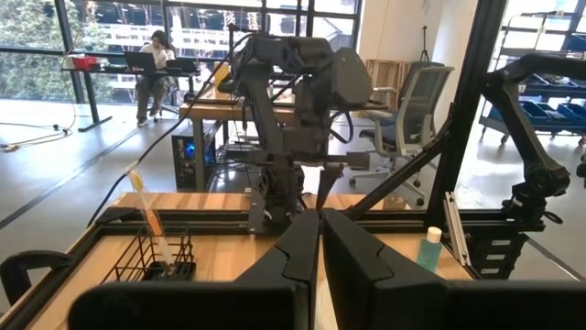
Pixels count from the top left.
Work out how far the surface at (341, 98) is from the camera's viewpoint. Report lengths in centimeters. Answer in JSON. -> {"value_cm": 39}
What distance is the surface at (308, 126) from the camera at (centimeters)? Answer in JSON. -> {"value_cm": 46}
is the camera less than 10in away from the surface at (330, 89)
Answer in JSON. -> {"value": false}
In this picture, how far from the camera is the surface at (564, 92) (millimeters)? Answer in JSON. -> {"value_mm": 3552}
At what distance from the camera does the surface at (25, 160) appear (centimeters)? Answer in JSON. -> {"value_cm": 286}
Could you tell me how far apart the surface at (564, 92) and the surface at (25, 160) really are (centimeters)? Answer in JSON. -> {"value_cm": 600}
